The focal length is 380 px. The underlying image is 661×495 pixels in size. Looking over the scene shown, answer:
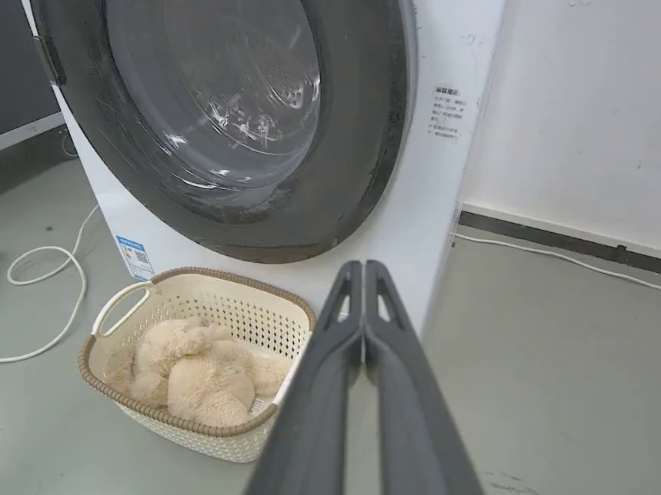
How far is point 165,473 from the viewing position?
0.537 m

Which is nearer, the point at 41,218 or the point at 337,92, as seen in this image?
the point at 337,92

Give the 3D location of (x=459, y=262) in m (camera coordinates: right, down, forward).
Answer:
(0.312, 0.035, 0.900)

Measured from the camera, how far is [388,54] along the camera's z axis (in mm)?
303

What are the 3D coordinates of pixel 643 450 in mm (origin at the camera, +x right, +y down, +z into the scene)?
(496, 323, 548)

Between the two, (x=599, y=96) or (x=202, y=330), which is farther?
(x=599, y=96)

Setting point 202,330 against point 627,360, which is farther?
point 627,360

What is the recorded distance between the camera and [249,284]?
2.045 feet

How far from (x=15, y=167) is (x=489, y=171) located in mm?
1466

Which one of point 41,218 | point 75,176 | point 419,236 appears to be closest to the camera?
point 419,236

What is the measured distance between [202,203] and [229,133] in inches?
4.10

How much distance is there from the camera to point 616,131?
73.0cm

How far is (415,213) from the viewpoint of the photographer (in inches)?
16.70

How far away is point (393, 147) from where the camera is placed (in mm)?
342

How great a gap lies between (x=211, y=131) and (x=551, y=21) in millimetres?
654

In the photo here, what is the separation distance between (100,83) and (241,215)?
0.254 m

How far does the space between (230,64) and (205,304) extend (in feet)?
1.300

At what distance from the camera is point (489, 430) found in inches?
23.05

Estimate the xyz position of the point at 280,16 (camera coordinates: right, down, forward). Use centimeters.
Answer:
(-5.4, -24.9, 40.6)

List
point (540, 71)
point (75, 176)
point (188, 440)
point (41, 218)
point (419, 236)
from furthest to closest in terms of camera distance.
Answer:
point (75, 176) → point (41, 218) → point (540, 71) → point (188, 440) → point (419, 236)

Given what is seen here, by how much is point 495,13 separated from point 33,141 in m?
1.560

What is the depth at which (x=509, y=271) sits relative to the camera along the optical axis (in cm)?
87.1

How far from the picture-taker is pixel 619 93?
0.692 m
